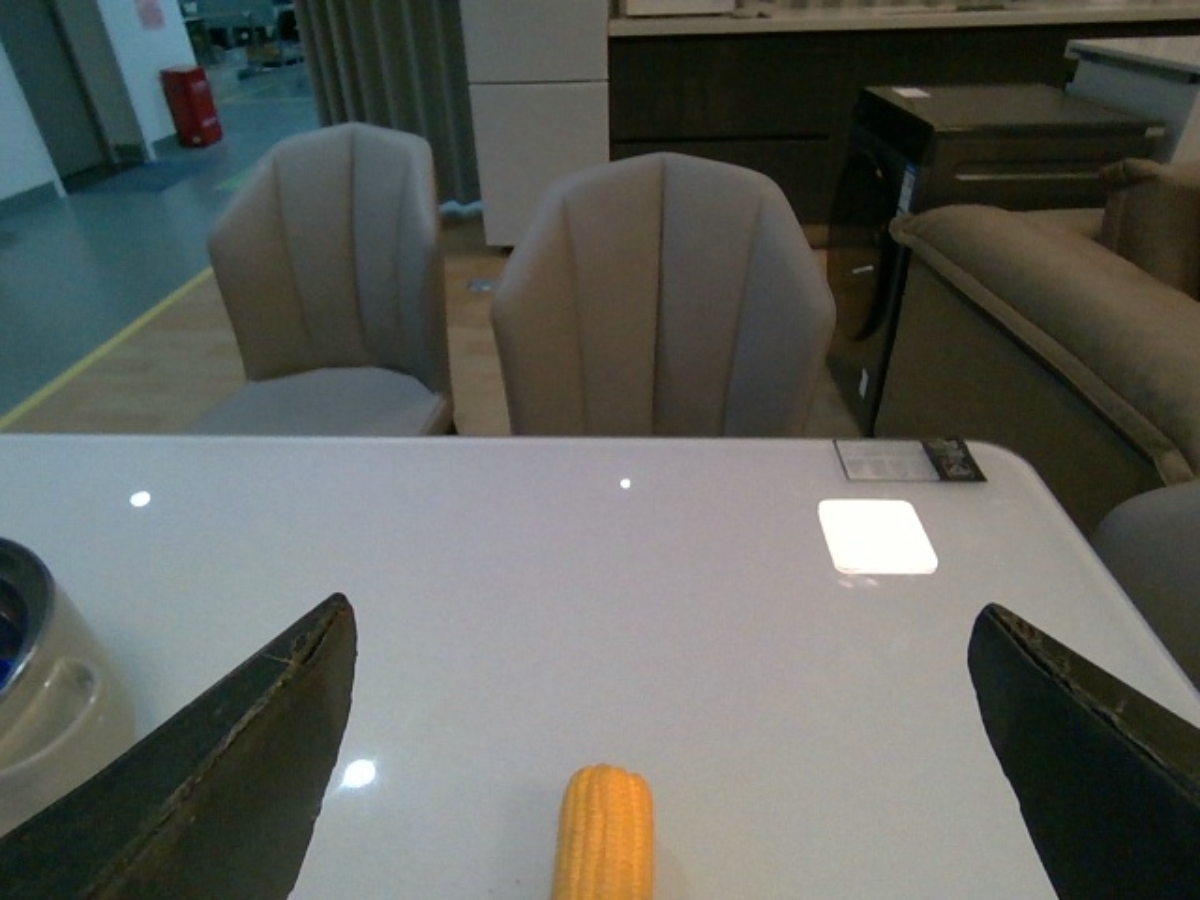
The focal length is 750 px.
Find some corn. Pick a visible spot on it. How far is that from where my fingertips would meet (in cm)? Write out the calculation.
Where the fingertips would meet: at (658, 626), depth ≈ 10.0 cm
Corn: at (606, 820), depth ≈ 37.9 cm
Forward = object depth - fingertip depth = 37.9 - 10.0 = 27.9 cm
Right of the fingertips ≈ -0.5 cm
Down from the fingertips ≈ 16.2 cm
Total distance = sqrt(forward^2 + right^2 + down^2) = sqrt(27.9^2 + (-0.5)^2 + 16.2^2) = 32.3 cm
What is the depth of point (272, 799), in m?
0.079
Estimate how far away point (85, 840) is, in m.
0.060
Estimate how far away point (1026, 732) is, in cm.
8.7
